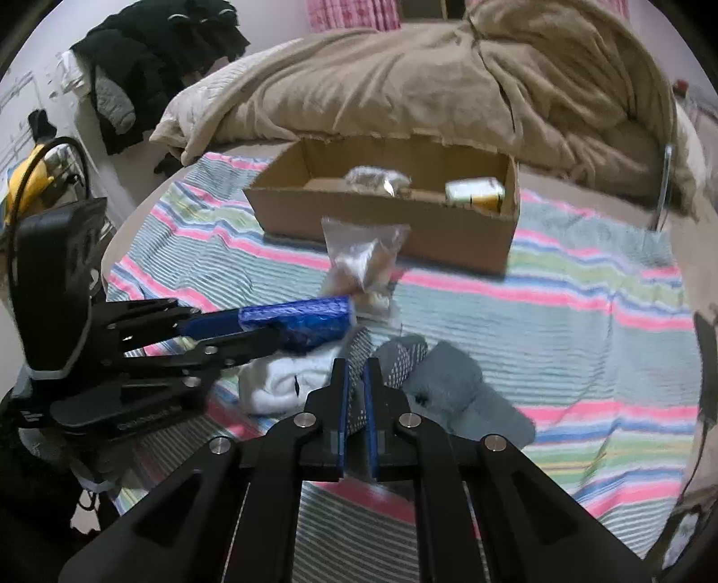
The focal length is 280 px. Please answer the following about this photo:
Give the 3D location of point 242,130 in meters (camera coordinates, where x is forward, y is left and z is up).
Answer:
(0.547, 0.272, 0.399)

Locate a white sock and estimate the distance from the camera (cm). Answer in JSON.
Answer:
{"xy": [281, 381], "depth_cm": 17.0}

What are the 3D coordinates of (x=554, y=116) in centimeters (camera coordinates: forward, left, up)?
(29.1, -32.8, 29.1)

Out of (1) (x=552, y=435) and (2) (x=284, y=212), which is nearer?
(1) (x=552, y=435)

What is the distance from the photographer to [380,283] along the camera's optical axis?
20.3 centimetres

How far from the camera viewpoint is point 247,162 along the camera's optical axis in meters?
0.42

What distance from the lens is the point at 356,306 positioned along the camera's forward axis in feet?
0.65

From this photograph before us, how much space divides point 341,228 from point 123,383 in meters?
0.18

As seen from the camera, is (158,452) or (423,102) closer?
(158,452)

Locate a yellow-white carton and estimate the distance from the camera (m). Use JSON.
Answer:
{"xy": [476, 191], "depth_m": 0.183}

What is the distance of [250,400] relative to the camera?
0.553 ft

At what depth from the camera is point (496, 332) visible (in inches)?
7.26

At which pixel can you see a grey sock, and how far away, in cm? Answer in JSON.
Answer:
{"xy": [400, 359], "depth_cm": 16.1}

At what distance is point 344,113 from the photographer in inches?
17.30

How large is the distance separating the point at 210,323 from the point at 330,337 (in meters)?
0.08

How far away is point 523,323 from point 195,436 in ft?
0.86

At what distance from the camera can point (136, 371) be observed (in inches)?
4.03

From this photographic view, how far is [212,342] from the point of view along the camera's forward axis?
0.14 meters

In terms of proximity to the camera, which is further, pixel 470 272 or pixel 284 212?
pixel 284 212

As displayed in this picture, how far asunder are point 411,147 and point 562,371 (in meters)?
0.26
